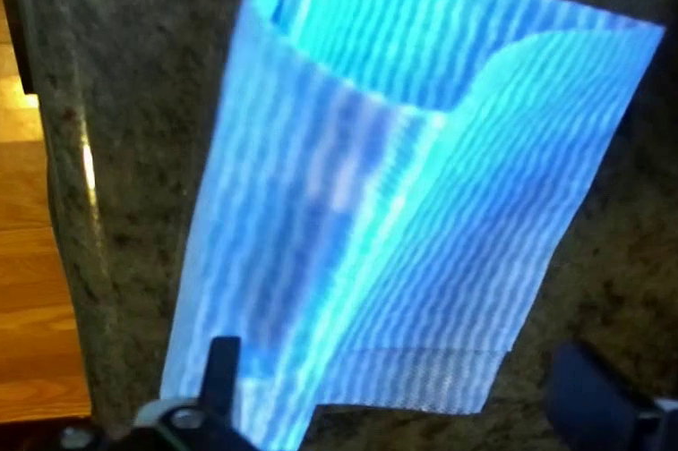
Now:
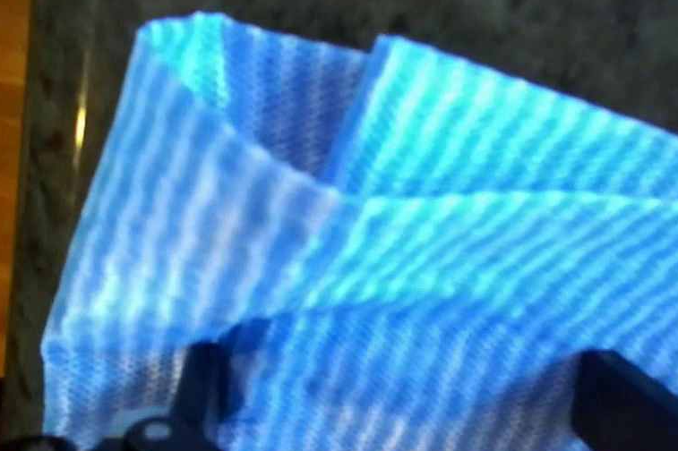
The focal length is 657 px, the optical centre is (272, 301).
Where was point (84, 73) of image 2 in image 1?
[75, 64]
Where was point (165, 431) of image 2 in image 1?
on the gripper
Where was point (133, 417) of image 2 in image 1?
moved
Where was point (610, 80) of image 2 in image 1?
out of view
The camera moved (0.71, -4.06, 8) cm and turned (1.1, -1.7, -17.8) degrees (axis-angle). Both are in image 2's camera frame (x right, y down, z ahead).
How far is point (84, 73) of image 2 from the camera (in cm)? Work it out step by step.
In image 1: (75, 64)
Lens distortion: small
Corrected for the turn = (75, 64) rotated by (-1.1, 1.7, 17.8) degrees = (176, 34)
Shift in x = 176 - 84 = 92 px
Pixels from centre = 176 - 272 = -96 px
Depth = (focal length * move right - pixels from centre * move ahead) / shift = (657 * 0.71 - (-96) * 8) / 92 = (466.47 - (-768)) / 92 = 1234.47 / 92 = 13.4 cm
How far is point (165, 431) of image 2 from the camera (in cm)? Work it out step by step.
In image 1: it moves with the camera, so can't triangulate
Depth ≈ 11.5 cm
